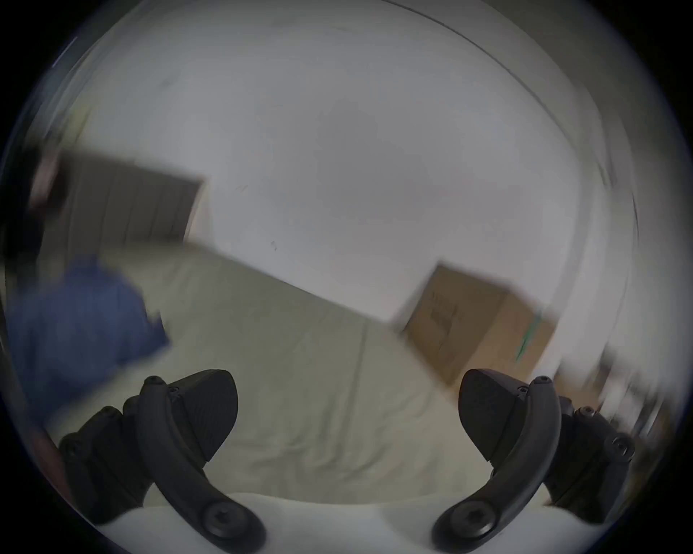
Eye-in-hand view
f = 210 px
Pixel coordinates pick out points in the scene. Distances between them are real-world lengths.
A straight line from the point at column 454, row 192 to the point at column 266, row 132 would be 1.156 metres long.
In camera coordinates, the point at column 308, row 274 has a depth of 1.121 metres.
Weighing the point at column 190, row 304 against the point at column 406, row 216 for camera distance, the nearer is the point at column 190, row 304.
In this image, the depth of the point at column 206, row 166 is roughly 0.957 metres.
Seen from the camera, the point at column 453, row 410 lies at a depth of 0.483 metres.
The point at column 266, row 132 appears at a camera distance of 0.942 metres.
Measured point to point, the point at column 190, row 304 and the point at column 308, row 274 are 0.659 metres apart.
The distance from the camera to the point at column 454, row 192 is 1.040 metres.
